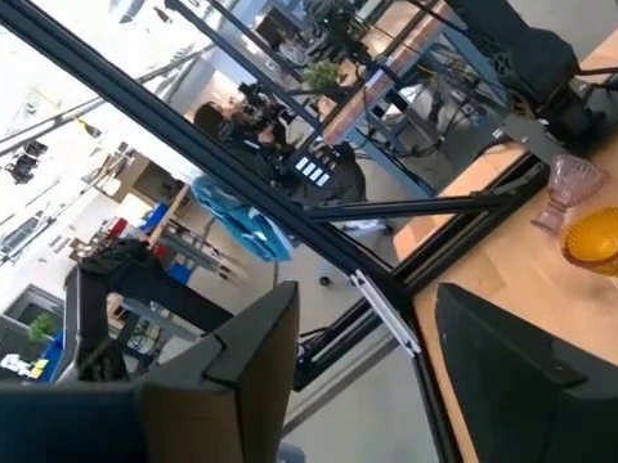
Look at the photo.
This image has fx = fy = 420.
Of the two, the amber holder @ <604, 245> and pixel <110, 175>, which one is farther back?
Answer: Pixel <110, 175>.
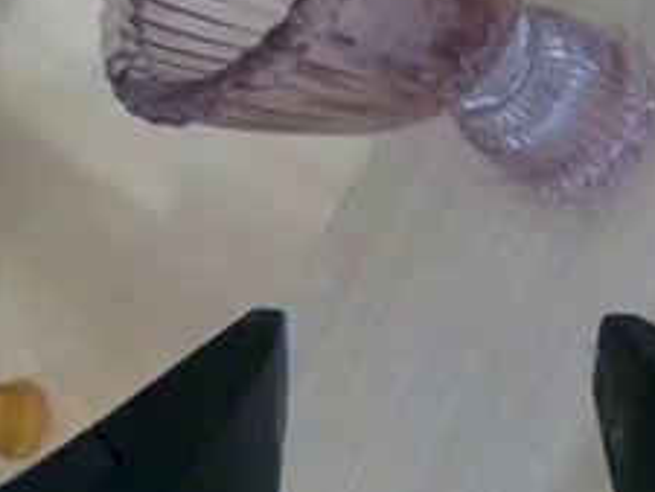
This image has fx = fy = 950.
Of the two, pixel <91, 411> and pixel <280, 414>, which one is farther back?
Answer: Pixel <91, 411>.
